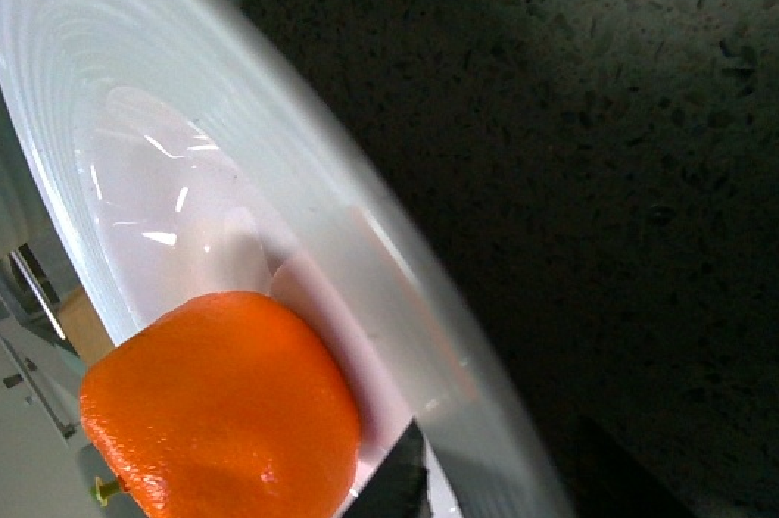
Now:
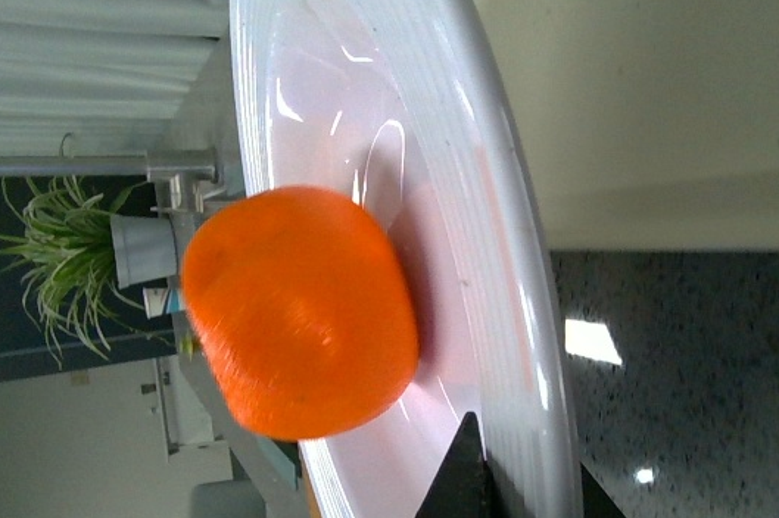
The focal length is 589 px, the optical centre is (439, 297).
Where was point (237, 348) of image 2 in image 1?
moved
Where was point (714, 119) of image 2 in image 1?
out of view
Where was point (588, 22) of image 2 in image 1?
out of view
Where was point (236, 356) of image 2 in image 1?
moved
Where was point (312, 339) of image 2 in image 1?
moved
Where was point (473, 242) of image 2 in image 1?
moved
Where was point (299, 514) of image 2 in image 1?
hidden
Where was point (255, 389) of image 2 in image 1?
moved
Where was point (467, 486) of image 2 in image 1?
on the gripper
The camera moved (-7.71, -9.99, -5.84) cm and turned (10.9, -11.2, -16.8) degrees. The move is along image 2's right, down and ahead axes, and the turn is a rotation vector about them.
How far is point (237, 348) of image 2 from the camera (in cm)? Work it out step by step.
Same point in image 1: it moved, so can't triangulate
Estimated depth ≈ 14.0 cm
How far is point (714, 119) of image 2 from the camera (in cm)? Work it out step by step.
Same point in image 1: out of view, so can't triangulate
Estimated depth ≈ 16.4 cm
